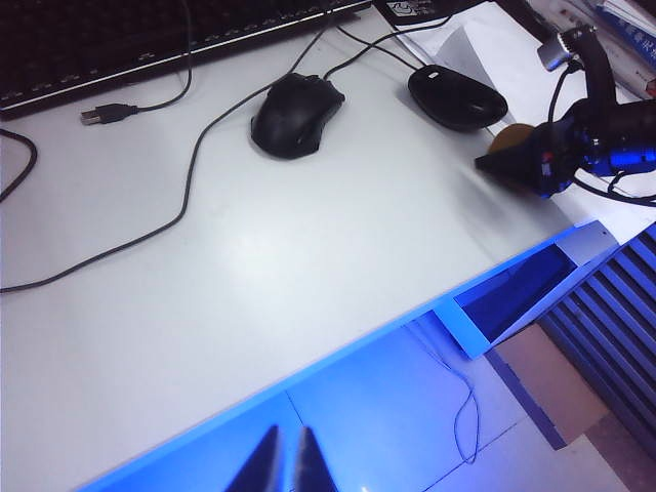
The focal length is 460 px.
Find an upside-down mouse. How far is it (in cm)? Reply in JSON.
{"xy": [458, 94], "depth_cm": 48.1}
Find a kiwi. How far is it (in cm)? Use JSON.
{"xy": [509, 138], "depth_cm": 44.3}
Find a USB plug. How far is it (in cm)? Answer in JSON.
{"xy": [108, 115], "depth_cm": 39.9}
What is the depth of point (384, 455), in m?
1.019
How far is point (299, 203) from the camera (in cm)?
39.5
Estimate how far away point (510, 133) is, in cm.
44.5
